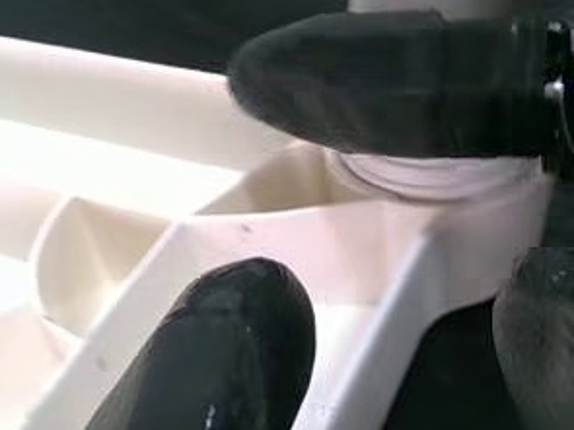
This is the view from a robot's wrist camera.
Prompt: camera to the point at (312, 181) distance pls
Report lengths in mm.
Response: 197 mm.

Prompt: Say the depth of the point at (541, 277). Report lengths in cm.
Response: Estimated at 8.4 cm.

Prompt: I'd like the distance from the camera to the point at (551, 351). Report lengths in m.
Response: I'd say 0.077 m.

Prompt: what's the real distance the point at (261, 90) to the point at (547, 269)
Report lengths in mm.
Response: roughly 75 mm

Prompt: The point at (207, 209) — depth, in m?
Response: Approximately 0.190 m.

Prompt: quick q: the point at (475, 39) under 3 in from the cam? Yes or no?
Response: no

